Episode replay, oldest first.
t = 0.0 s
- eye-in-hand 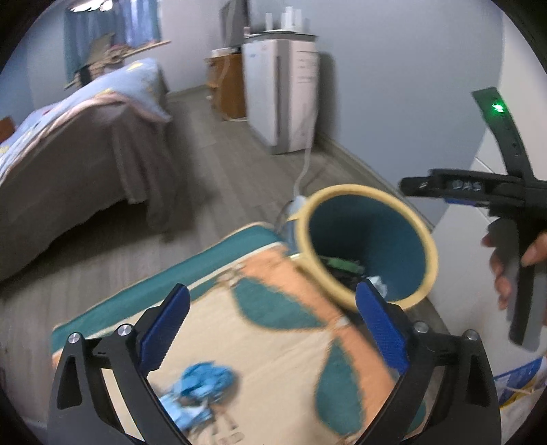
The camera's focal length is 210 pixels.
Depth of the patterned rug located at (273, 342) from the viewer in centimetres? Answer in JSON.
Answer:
{"estimate_cm": 24}
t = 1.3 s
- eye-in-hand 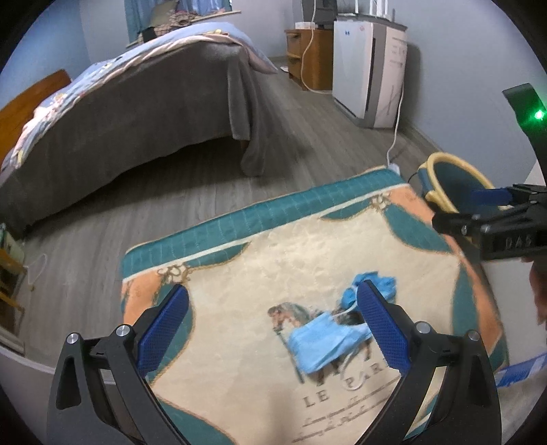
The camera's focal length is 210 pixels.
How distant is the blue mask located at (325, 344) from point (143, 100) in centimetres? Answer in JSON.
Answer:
{"estimate_cm": 76}
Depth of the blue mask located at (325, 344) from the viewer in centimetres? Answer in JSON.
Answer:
{"estimate_cm": 18}
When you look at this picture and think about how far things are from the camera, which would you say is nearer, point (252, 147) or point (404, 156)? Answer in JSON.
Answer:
{"estimate": "point (252, 147)"}
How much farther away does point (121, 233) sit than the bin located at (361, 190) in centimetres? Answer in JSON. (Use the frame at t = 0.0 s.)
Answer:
{"estimate_cm": 28}
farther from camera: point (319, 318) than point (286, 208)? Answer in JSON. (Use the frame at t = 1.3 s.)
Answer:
{"estimate": false}
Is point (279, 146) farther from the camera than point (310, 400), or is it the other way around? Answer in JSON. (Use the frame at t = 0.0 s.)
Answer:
{"estimate": "point (279, 146)"}
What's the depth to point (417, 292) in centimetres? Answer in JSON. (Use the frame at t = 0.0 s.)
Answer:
{"estimate_cm": 24}
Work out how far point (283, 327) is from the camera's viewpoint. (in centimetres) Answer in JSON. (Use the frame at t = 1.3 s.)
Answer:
{"estimate_cm": 22}
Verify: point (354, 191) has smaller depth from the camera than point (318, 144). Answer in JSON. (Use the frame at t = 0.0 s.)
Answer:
{"estimate": true}
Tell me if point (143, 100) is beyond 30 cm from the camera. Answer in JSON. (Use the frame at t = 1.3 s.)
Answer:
{"estimate": true}
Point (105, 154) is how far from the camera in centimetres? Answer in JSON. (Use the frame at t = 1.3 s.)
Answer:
{"estimate_cm": 57}
